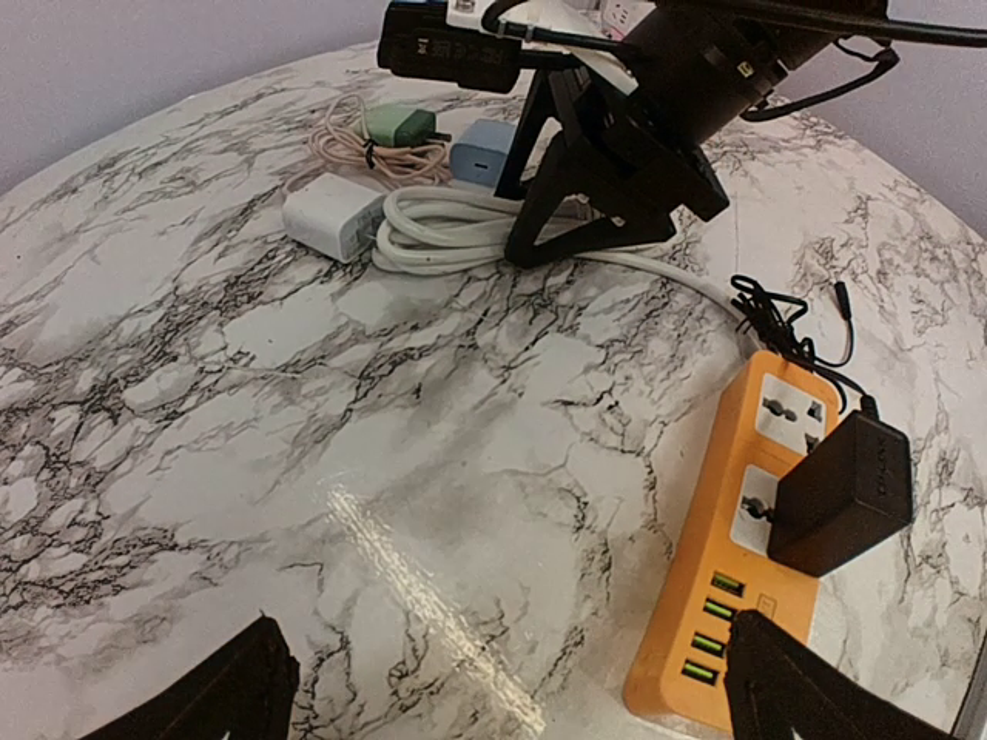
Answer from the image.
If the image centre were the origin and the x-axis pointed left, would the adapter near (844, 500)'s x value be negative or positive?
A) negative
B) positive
A)
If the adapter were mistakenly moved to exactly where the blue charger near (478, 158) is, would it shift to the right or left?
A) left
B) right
A)
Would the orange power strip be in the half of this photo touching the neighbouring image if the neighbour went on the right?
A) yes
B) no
A)
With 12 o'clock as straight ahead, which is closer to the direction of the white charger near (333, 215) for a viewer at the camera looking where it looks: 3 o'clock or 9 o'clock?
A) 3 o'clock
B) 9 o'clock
B)
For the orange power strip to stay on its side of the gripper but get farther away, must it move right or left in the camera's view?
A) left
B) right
B)
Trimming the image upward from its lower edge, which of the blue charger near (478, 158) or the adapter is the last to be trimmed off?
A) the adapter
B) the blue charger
B)
